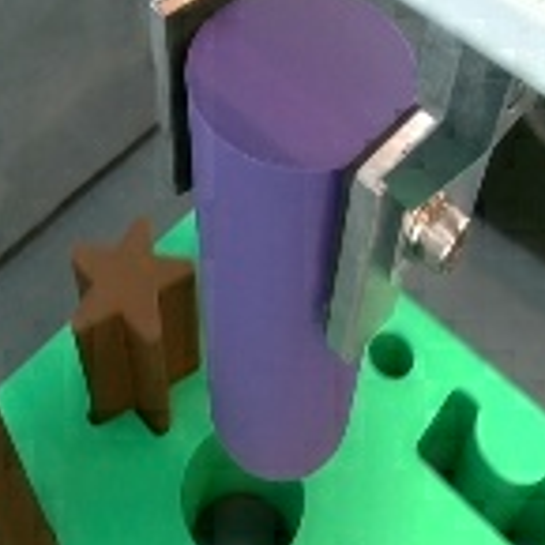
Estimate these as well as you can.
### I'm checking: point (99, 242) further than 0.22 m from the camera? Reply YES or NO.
YES.

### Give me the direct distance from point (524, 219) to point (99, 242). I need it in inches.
About 11.0 in.

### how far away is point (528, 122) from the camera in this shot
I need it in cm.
About 37.0 cm.

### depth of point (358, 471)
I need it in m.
About 0.256 m.

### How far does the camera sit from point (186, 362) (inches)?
About 10.7 in.

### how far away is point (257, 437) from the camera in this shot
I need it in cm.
About 17.6 cm.

